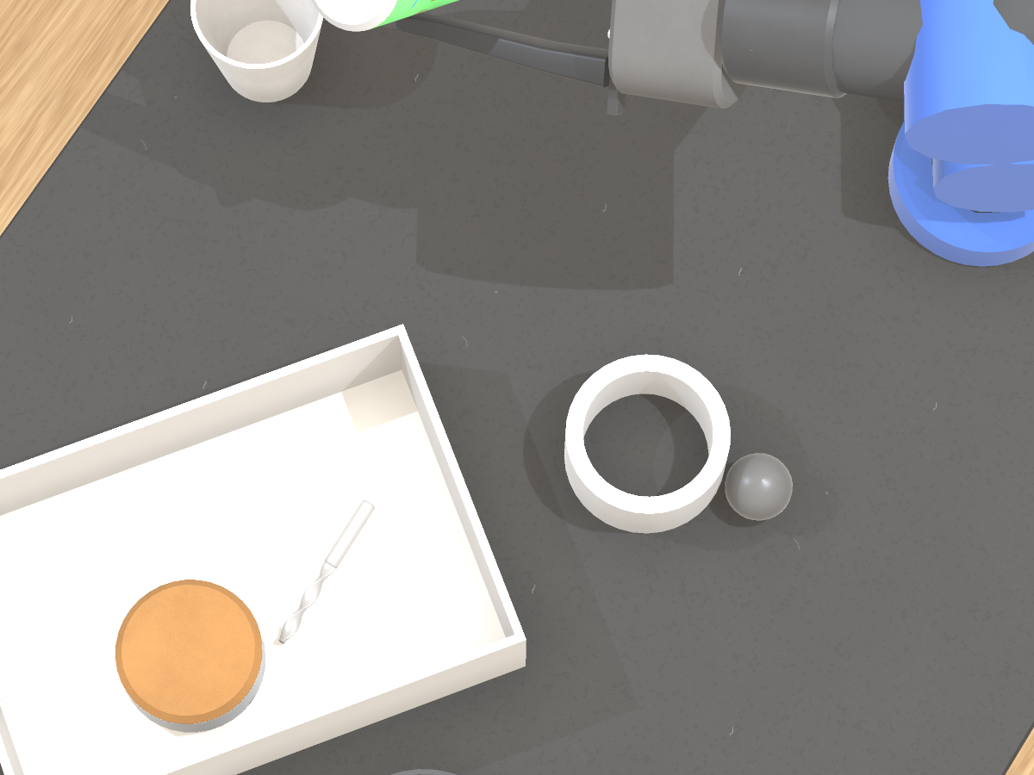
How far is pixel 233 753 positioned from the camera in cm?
193.6

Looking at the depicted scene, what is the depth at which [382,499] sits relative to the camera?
204.1cm

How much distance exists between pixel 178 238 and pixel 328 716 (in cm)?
32.9

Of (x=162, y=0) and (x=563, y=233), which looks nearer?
(x=563, y=233)

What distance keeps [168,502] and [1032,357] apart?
525 mm

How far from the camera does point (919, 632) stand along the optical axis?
2.02 metres

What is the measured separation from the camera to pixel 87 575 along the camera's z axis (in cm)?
202.8

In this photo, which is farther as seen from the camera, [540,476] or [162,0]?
[162,0]

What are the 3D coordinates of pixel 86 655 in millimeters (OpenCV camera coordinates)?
(-252, 157, 2014)

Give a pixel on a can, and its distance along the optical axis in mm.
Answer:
(190, 655), 1979 mm

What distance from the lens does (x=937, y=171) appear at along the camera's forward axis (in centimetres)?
196.8

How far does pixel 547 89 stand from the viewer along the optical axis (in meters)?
2.12

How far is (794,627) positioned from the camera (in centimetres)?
202.3

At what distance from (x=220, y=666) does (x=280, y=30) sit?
409mm

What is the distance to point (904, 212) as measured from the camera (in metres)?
2.07

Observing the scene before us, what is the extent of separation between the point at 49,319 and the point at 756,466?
0.43 metres

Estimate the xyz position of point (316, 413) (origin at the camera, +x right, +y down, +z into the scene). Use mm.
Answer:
(-120, 16, 2055)
